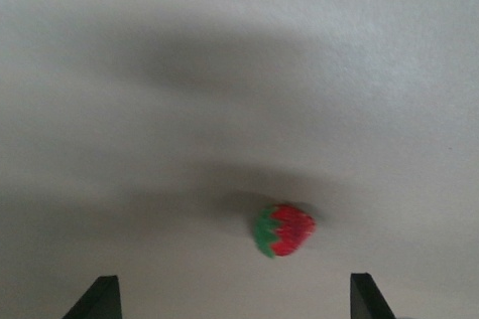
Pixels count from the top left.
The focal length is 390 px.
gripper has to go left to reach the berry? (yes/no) No
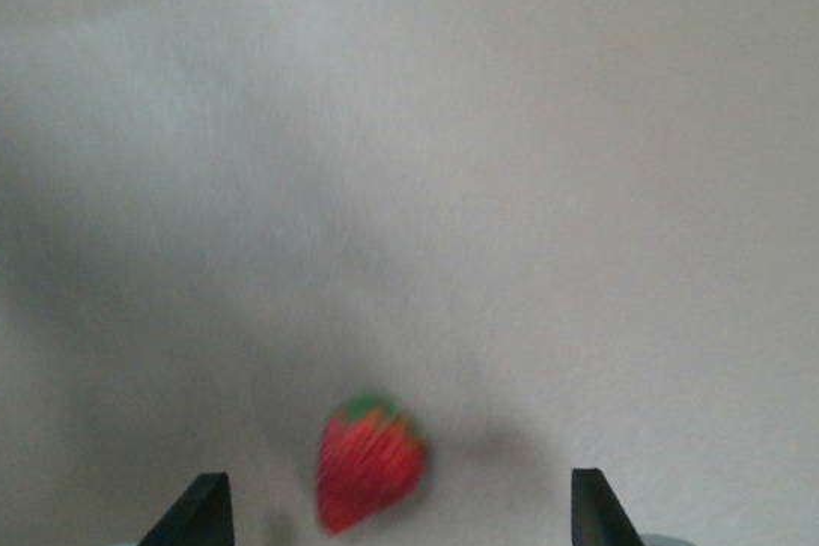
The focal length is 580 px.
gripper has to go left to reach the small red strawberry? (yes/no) Yes
